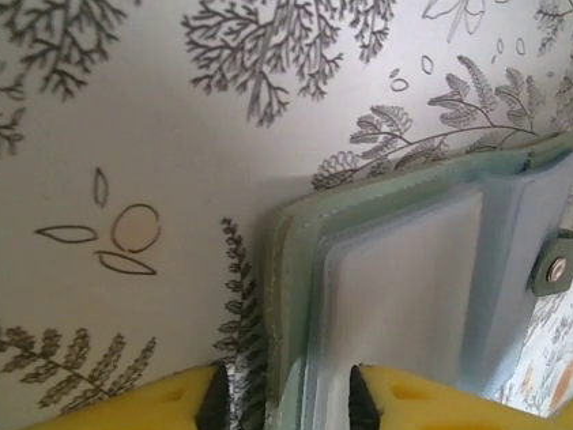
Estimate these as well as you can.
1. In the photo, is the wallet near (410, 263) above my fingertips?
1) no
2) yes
2
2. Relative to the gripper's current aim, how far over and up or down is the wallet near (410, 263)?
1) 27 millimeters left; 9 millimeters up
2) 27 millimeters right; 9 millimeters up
2
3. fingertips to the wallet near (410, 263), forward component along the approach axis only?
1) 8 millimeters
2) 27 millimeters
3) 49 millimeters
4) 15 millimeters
2
